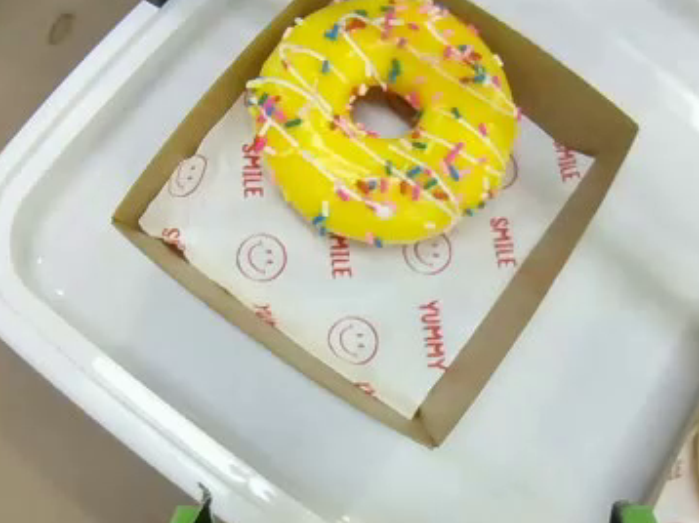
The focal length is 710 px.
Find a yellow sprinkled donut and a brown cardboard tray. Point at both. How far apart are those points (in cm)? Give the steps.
Yellow sprinkled donut: pixel (381, 192), depth ~ 22.4 cm
Brown cardboard tray: pixel (549, 94), depth ~ 25.3 cm
Gap in the image plane ~ 7.7 cm
Depth gap = 25.3 - 22.4 = 2.9 cm
Distance = sqrt(gap in the image plane**2 + depth gap**2) = sqrt(7.7**2 + 2.9**2) = 8.2 cm
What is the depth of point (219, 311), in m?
0.229
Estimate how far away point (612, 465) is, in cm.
25.5
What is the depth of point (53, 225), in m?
0.230
